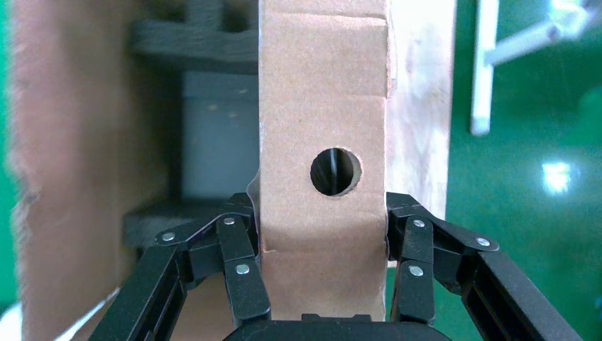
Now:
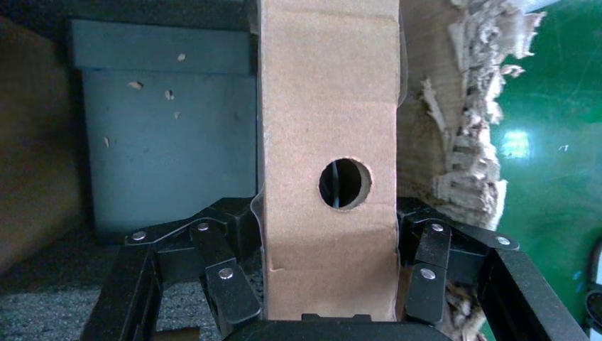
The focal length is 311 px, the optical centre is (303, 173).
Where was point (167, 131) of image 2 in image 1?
[231, 136]
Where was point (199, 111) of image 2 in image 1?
[251, 125]
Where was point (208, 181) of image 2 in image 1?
[253, 171]
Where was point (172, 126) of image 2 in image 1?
[234, 134]
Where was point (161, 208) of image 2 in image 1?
[222, 186]
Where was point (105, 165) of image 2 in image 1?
[191, 156]
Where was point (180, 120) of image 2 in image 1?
[239, 130]
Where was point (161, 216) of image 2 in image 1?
[222, 191]
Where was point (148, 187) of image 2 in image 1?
[216, 172]
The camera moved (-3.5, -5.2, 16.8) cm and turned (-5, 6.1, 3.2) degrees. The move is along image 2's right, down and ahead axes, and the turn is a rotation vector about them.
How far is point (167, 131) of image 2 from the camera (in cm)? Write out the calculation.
In image 1: (231, 136)
Lens distortion: small
Corrected for the turn = (231, 136) rotated by (5, -6.1, -3.2) degrees = (191, 112)
Parallax in x = 191 − 167 = 24 px
Pixels from centre = 191 − 303 = -112 px
Depth = (focal length × move right − pixels from centre × move ahead) ÷ parallax = (311 × (-3.5) − (-112) × 16.8) ÷ 24 = (-1088.5 − (-1881.6)) ÷ 24 = 793.1 ÷ 24 = 33.0 cm
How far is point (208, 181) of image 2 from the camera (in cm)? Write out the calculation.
In image 1: (253, 171)
Lens distortion: small
Corrected for the turn = (253, 171) rotated by (5, -6.1, -3.2) degrees = (217, 147)
Parallax in y = 147 − 181 = -34 px
Pixels from centre = 147 − 173 = -26 px
Depth = (focal length × move down − pixels from centre × move ahead) ÷ parallax = (311 × (-5.2) − (-26) × 16.8) ÷ (-34) = (-1617.2 − (-436.8)) ÷ (-34) = -1180.4 ÷ (-34) = 34.7 cm
